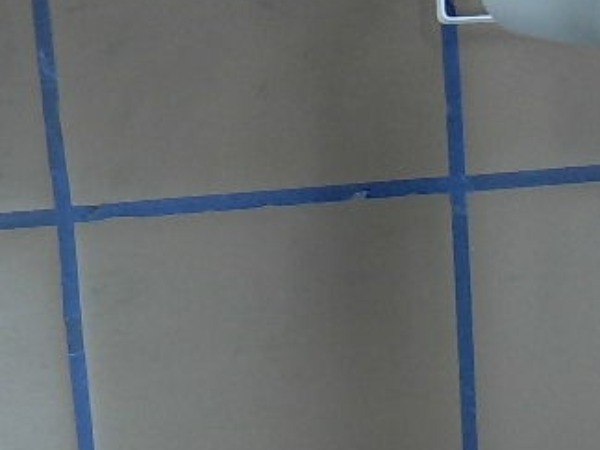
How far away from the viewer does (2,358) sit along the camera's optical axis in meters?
0.519

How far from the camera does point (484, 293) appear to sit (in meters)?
0.533

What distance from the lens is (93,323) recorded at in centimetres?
52.0

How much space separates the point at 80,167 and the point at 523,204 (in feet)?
0.881

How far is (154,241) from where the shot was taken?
0.518m

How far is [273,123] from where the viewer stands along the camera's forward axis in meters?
0.517

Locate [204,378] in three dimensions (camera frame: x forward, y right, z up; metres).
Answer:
(0.527, -0.059, -0.095)

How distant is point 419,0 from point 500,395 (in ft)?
0.809

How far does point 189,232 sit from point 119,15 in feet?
0.438

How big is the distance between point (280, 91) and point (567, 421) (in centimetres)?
27.3

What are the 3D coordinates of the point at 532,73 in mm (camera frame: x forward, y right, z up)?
(524, 140, 91)

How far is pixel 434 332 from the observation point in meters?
0.533

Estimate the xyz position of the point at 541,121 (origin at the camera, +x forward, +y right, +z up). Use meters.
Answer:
(0.527, 0.146, 0.063)

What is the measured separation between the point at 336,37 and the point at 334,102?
0.125 feet

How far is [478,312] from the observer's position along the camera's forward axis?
21.00 inches

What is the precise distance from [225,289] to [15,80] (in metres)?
0.175

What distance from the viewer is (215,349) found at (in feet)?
1.724

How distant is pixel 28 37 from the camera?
0.506 metres
